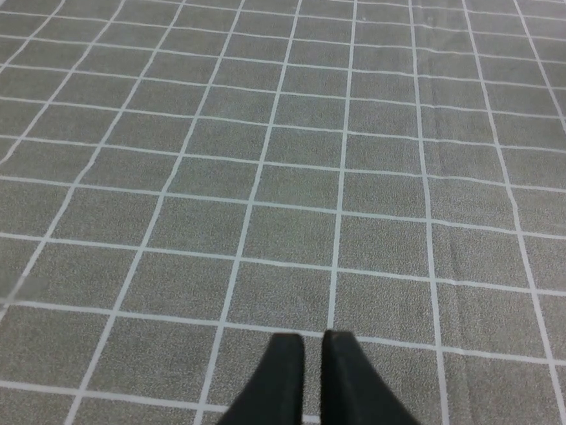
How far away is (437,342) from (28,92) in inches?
11.63

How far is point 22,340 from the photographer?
0.800ft

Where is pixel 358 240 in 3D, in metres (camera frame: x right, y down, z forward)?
(0.038, 0.014, 0.296)

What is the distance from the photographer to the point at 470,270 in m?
0.284

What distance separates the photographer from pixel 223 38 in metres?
0.448

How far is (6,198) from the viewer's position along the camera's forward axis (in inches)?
12.06

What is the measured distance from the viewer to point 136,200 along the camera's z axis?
0.310 meters

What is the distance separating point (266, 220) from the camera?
30.3 centimetres

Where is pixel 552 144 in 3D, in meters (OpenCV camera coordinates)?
(0.168, -0.042, 0.365)

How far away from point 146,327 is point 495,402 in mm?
147

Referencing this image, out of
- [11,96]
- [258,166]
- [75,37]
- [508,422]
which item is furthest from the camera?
[75,37]

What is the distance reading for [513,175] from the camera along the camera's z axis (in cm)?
34.1

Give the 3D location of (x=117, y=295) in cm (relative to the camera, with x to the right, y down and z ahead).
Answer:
(-7.4, 3.7, 26.3)

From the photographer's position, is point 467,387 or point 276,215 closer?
point 467,387

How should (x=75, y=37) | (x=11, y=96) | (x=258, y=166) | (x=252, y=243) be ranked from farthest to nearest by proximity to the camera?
1. (x=75, y=37)
2. (x=11, y=96)
3. (x=258, y=166)
4. (x=252, y=243)

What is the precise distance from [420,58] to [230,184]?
20.2cm

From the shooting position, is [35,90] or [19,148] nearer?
[19,148]

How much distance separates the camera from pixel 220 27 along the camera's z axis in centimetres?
46.1

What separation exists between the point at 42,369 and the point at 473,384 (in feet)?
0.570

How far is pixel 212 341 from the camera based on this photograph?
0.812 feet

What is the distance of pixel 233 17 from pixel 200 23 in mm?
28

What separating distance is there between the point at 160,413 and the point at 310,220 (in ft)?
0.411

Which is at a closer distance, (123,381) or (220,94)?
(123,381)
